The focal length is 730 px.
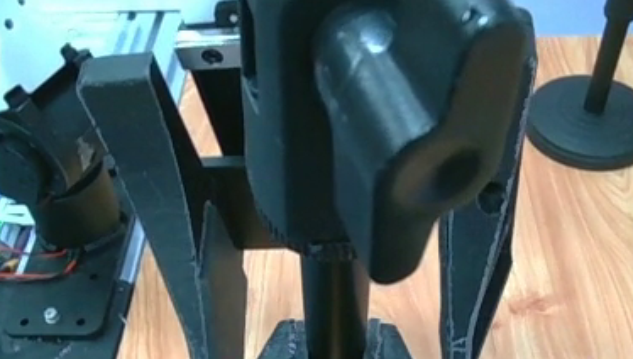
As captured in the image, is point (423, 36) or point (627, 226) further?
point (627, 226)

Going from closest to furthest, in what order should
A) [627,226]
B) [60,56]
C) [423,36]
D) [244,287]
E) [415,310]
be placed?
1. [423,36]
2. [244,287]
3. [60,56]
4. [415,310]
5. [627,226]

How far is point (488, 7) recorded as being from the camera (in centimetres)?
6.4

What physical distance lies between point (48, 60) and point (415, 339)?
293 mm

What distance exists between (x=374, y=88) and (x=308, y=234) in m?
0.030

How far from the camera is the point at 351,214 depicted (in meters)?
0.083

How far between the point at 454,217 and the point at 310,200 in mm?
115

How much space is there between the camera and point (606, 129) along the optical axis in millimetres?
594

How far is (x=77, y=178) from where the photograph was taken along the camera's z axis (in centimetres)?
49.1

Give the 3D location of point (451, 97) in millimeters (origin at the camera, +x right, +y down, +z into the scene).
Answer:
(12, -7, 67)

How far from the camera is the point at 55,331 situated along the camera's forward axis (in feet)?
1.623

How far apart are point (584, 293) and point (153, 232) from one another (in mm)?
376

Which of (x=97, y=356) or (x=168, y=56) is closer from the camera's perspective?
(x=97, y=356)

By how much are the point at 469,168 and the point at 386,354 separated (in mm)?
51

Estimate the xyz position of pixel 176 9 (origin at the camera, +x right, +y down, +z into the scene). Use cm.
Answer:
(-14.6, -17.6, 78.9)

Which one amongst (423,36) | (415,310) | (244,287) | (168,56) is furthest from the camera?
(168,56)

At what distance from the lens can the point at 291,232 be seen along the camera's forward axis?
96 mm

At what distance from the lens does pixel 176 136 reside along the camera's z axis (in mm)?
205

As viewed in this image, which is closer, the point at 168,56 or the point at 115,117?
the point at 115,117

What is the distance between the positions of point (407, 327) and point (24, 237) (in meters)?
0.305

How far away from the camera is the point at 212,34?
0.208 metres

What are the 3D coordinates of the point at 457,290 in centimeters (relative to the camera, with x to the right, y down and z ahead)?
(4.0, 3.1, 20.1)

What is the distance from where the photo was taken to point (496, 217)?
0.199 metres
